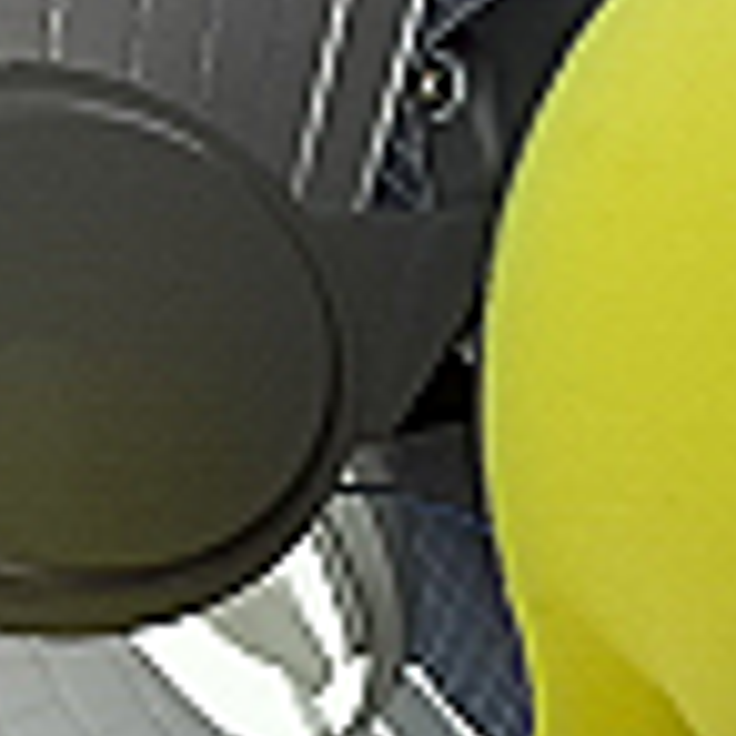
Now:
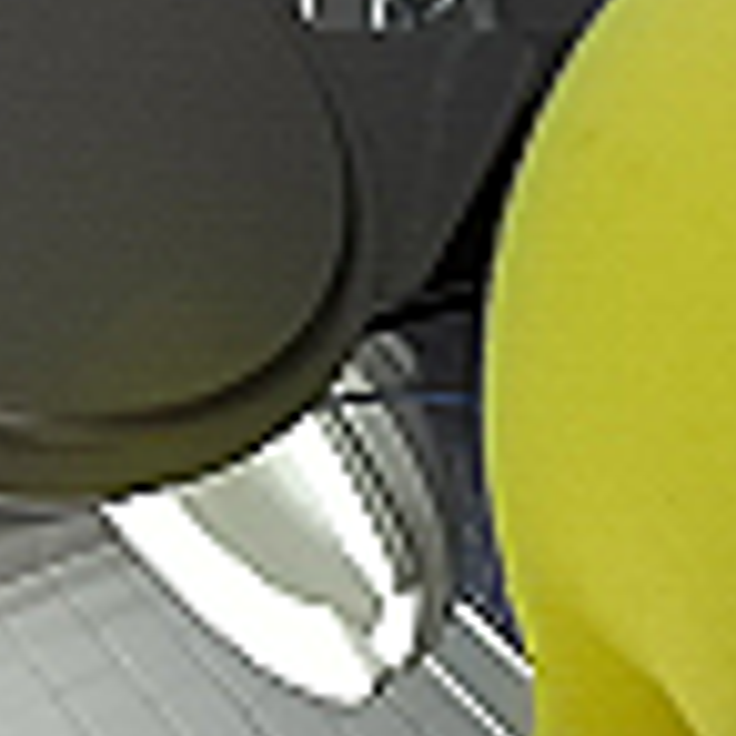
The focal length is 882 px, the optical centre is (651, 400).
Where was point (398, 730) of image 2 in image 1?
out of view
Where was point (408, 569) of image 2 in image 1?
[360, 638]
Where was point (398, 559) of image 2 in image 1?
[353, 629]
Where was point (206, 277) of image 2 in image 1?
[202, 448]
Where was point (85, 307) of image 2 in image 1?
[102, 474]
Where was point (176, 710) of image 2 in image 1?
out of view
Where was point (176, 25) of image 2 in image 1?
[202, 238]
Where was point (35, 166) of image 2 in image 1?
[75, 357]
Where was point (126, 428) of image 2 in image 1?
[122, 573]
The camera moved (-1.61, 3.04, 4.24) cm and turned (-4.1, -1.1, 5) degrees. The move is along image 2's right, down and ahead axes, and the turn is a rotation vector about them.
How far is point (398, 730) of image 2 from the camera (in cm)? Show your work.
In image 1: out of view, so can't triangulate
Estimated depth ≈ 121.3 cm
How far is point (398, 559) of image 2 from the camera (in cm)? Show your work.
In image 1: (353, 629)
Lens distortion: small
Corrected for the turn = (353, 629) rotated by (4.1, 1.1, -5) degrees = (394, 585)
Shift in y = 585 − 559 = 26 px
Pixels from centre = 585 − 400 = 185 px
Depth = (focal length × move down − pixels from centre × move ahead) / shift = (882 × 3.04 − 185 × 4.24) / 26 = (2681.28 − 784.4) / 26 = 1896.88 / 26 = 73.0 cm
